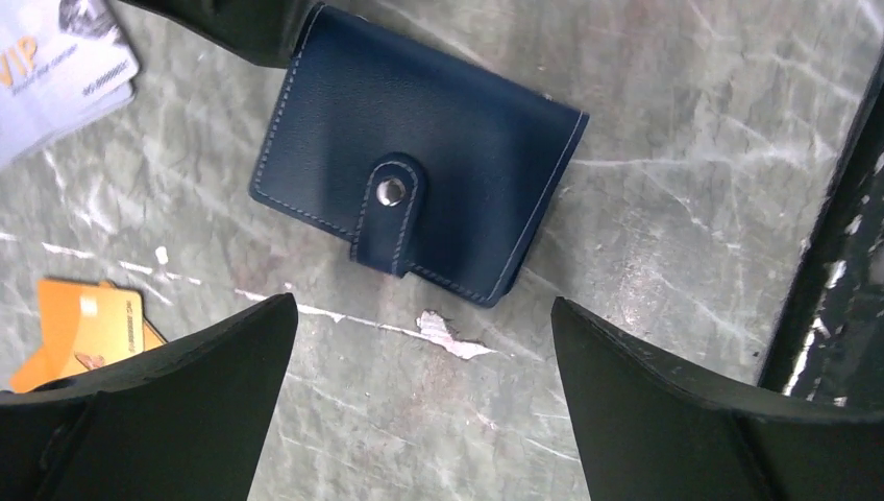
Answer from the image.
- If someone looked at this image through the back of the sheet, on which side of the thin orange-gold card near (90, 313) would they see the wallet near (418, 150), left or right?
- Left
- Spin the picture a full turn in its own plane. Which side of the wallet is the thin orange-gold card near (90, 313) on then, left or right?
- Left
